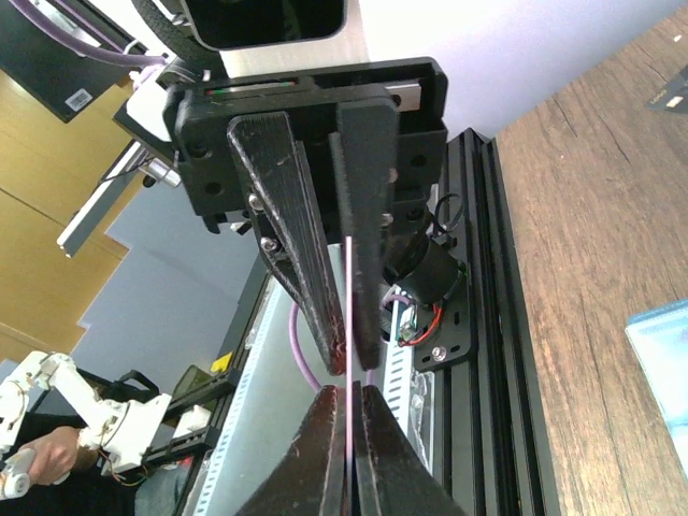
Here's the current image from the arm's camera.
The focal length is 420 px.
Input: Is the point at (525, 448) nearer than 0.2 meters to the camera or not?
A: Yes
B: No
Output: B
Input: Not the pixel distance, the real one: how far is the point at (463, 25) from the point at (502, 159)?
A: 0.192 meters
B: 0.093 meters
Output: A
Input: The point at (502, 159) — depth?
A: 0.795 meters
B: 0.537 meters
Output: B
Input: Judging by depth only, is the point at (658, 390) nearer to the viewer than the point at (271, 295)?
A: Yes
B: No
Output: A
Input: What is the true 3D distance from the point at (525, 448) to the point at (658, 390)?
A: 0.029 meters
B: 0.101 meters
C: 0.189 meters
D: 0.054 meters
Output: B
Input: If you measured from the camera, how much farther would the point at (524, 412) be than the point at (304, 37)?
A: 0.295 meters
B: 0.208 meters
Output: B
